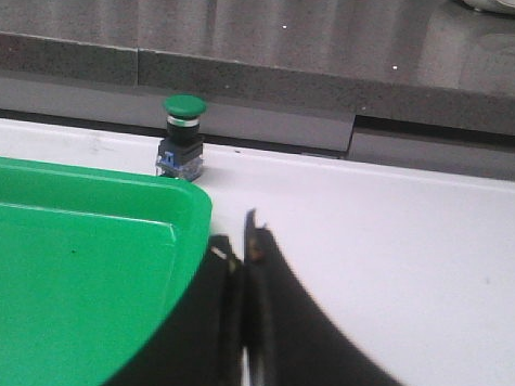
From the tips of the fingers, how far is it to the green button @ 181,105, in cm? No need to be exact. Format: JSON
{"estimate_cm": 35}

